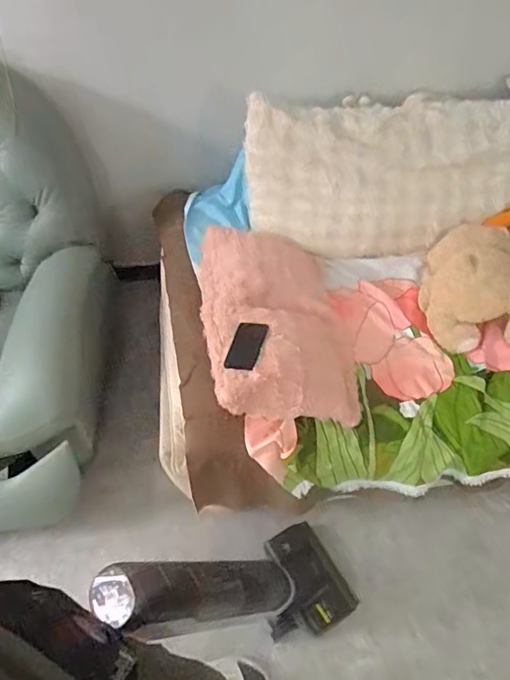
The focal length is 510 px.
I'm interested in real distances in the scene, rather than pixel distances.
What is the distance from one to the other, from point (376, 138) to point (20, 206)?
3.696 feet

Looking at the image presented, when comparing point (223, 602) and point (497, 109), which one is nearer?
point (223, 602)

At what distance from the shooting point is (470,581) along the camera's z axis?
1.454m

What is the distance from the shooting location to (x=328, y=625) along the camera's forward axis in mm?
1406

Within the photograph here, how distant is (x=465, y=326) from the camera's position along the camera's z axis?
151.4 cm

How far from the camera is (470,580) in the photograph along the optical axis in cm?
145.6

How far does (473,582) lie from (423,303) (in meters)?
0.850

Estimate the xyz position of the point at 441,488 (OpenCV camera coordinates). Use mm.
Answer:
(607, 485, 1626)

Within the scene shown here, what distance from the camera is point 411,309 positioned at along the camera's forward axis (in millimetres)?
1676

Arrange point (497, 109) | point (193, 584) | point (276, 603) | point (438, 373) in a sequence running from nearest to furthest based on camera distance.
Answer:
point (193, 584), point (276, 603), point (438, 373), point (497, 109)

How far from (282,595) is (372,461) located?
1.406ft

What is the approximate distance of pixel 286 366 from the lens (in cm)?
130.6

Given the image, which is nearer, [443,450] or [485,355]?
[443,450]

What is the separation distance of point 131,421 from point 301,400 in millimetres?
754

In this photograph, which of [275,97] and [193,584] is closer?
[193,584]

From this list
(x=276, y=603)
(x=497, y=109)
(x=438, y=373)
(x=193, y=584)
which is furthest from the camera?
(x=497, y=109)

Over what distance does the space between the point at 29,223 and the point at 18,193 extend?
0.092 metres

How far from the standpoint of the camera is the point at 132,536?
5.615 ft

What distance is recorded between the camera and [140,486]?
177.1 centimetres

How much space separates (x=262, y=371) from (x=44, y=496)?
3.108ft

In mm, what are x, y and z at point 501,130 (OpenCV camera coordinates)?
(819, -694, 1693)

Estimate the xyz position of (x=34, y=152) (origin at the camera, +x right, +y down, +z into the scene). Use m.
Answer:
(-0.637, -0.541, 1.518)

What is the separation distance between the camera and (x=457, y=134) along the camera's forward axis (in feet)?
5.466
